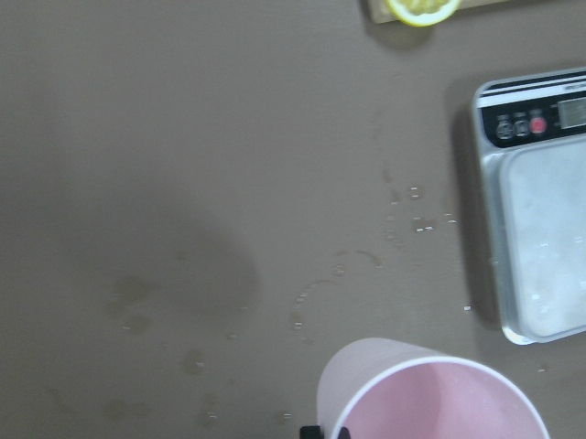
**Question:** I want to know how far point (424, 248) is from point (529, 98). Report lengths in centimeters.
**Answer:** about 13.9 centimeters

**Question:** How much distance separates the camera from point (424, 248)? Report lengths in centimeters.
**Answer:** about 33.3 centimeters

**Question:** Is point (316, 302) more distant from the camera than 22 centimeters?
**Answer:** yes

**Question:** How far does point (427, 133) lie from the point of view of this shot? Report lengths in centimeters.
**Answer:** about 32.9 centimeters

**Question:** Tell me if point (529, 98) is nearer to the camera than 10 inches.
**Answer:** no

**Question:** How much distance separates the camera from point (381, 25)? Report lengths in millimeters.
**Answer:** about 317 millimeters

